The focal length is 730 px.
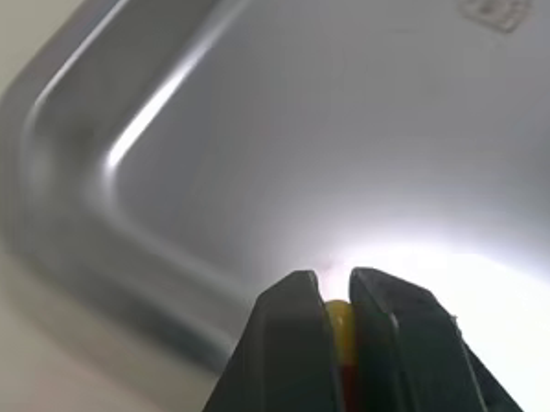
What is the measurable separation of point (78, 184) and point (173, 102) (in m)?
0.041

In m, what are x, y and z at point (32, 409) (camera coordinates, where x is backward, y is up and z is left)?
(-0.182, -0.052, 0.062)

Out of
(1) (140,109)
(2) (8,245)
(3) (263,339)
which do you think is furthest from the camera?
(1) (140,109)

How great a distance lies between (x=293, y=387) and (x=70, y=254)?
147 mm

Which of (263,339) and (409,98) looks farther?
(409,98)

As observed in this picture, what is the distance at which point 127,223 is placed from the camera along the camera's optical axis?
21.6cm

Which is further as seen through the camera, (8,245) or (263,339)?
(8,245)

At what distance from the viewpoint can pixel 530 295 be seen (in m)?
0.196

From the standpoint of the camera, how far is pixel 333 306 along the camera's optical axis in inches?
3.74

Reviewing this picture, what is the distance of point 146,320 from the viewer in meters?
0.193

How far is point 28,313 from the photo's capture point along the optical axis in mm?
195

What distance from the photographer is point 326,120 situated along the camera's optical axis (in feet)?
0.754

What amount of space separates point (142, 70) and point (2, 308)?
8.8 centimetres

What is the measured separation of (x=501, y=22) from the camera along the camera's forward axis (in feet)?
0.801

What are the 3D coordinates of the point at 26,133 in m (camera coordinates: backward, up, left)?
(-0.208, 0.021, 0.071)

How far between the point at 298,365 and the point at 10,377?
0.137 m

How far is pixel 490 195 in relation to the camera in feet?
0.700

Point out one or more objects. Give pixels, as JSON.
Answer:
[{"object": "red-yellow capsule", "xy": [341, 331]}]
